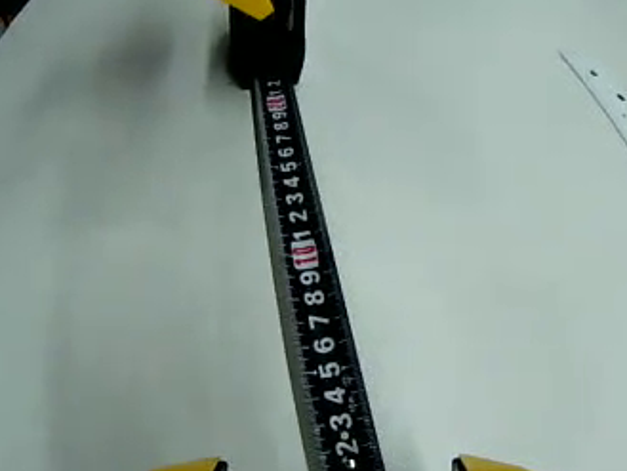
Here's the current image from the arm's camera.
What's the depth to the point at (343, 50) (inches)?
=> roughly 10.4 inches
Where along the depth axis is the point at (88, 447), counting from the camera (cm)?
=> roughly 13.4 centimeters
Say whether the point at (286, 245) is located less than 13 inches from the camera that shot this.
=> yes
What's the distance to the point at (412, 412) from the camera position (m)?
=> roughly 0.146 meters
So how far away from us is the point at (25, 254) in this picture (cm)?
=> roughly 17.8 centimeters
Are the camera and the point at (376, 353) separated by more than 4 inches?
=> yes
